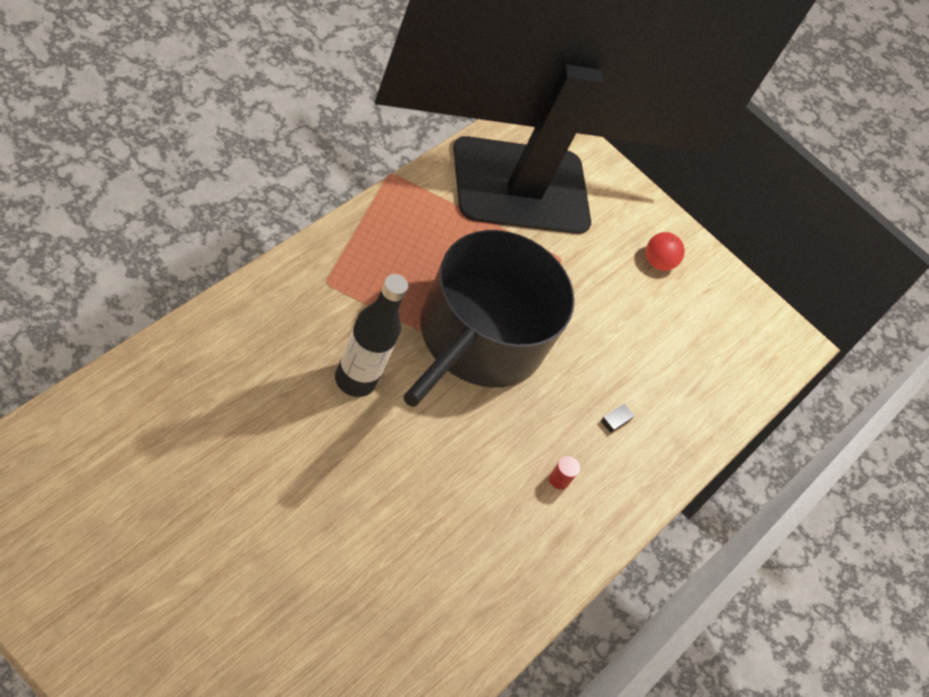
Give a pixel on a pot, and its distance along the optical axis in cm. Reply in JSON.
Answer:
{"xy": [498, 305], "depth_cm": 205.7}

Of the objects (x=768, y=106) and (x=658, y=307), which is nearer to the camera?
(x=658, y=307)

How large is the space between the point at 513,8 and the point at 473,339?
1.493 ft

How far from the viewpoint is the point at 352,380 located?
6.144 ft

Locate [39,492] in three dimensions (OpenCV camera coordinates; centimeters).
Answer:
(-52.3, 17.7, 169.5)

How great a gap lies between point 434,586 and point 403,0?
2.17 meters

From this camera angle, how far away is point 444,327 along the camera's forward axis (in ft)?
6.30

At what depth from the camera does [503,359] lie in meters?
1.91

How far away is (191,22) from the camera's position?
10.900 ft

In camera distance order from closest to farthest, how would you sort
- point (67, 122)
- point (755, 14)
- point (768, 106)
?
point (755, 14), point (67, 122), point (768, 106)

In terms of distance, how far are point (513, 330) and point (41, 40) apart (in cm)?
167.3

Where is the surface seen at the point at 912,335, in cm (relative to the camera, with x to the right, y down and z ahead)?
(112.3, -3.3, 345.3)

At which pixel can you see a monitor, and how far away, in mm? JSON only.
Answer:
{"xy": [579, 86], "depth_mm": 1979}

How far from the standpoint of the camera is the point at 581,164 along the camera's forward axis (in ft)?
7.42

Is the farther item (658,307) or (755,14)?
(658,307)

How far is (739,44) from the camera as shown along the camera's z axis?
1.97 m

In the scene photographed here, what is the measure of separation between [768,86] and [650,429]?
2.07m

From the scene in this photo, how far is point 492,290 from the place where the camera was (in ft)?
6.79

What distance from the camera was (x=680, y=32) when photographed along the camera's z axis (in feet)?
6.37
